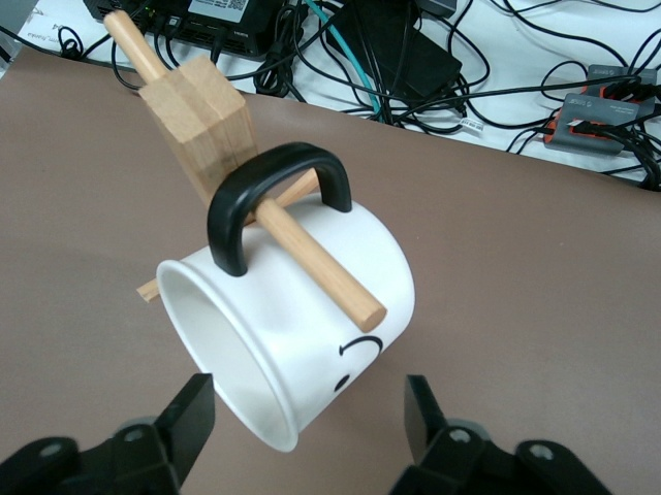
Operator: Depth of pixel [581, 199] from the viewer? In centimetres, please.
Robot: 50.7
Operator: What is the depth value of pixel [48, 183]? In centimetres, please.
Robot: 48.3
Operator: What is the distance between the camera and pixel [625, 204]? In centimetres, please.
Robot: 50.7
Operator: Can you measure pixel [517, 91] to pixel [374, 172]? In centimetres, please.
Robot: 24.1
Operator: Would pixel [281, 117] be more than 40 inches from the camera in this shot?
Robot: No.
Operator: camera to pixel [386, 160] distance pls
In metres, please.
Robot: 0.511
